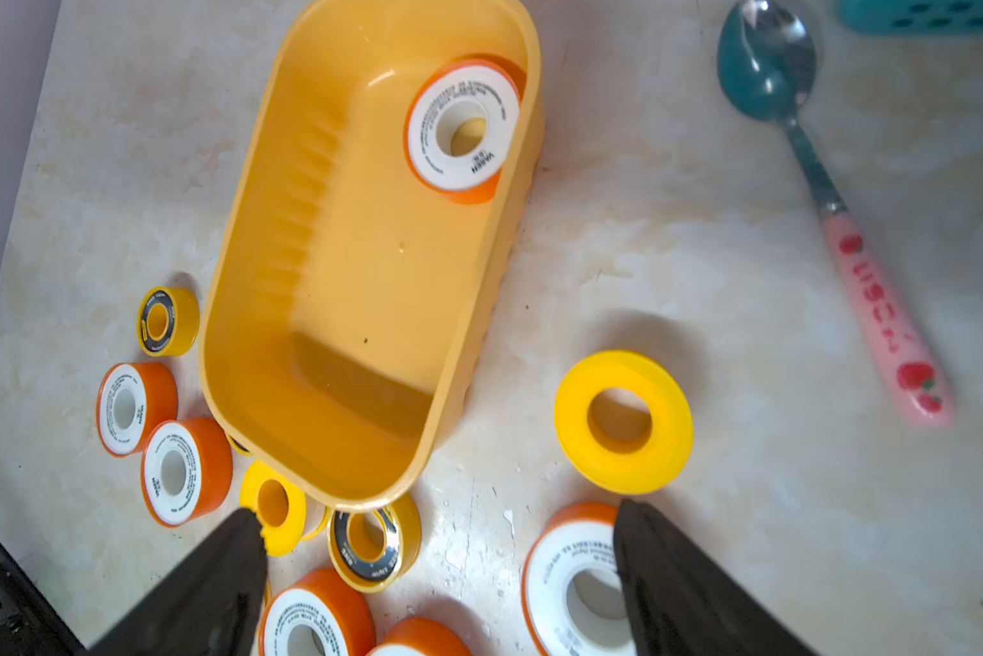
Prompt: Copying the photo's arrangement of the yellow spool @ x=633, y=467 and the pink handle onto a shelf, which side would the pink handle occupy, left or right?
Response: right

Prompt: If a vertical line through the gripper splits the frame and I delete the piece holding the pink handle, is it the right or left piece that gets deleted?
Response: right

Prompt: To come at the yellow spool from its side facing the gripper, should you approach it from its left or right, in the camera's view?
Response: left

